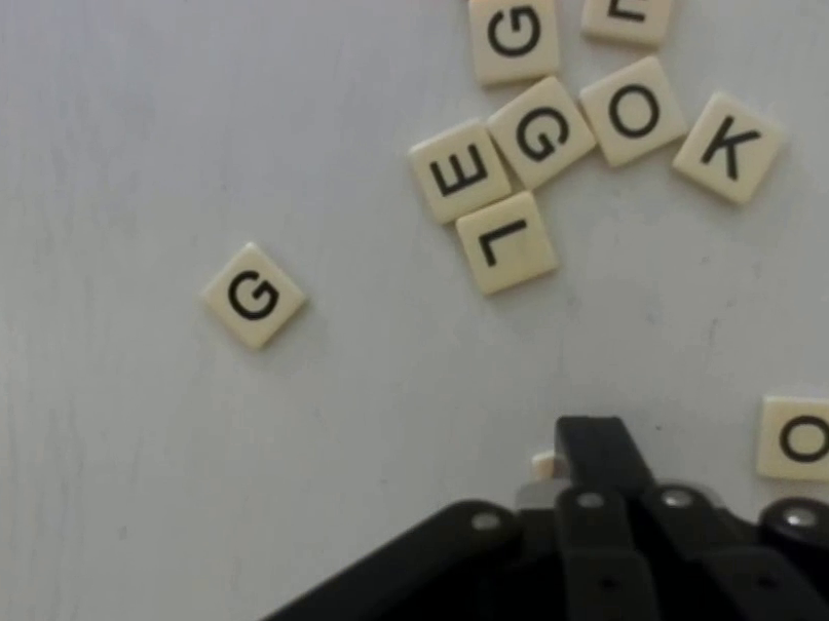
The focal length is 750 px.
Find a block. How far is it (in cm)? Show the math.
Pixel: (736, 140)
Edge pixels: (707, 188), (753, 111)
Span in pixels = √((753 - 707)² + (188 - 111)²) = 90 px
Physical span ≈ 1.8 cm
Depth = focal length · physical span / span in pixels = 750 · 1.8 / 90 = 15.0 cm
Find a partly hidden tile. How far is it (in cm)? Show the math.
Pixel: (539, 129)
Edge pixels: (505, 156), (577, 108)
Span in pixels = √((577 - 505)² + (156 - 108)²) = 87 px
Physical span ≈ 1.9 cm
Depth = focal length · physical span / span in pixels = 750 · 1.9 / 87 = 16.4 cm
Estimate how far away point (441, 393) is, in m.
0.177
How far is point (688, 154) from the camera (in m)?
0.164
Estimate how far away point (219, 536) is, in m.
0.185
